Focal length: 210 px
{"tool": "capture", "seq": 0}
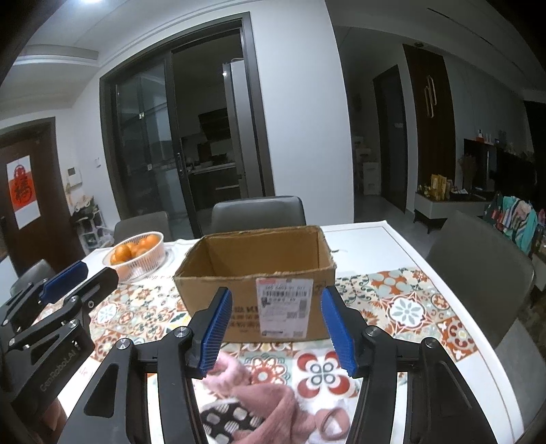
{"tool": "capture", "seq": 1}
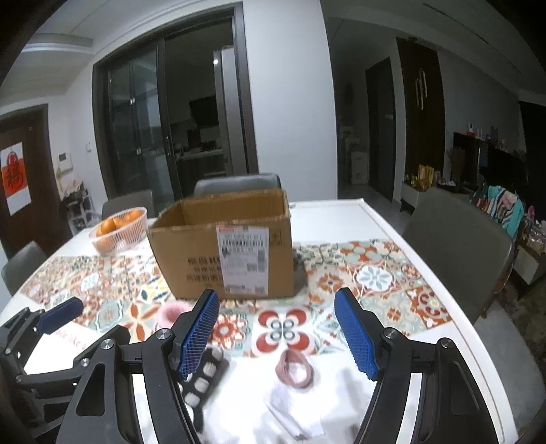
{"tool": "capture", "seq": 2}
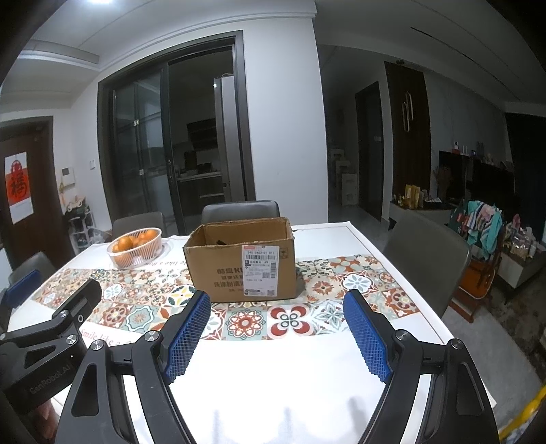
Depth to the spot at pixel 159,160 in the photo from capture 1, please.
1.56 m
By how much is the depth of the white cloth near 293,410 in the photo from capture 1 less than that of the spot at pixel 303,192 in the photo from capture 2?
1.47 m
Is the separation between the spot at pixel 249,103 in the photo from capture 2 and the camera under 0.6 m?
no
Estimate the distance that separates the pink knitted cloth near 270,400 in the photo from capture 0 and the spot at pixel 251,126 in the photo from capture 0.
1.59 m
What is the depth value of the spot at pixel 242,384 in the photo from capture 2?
0.27 m
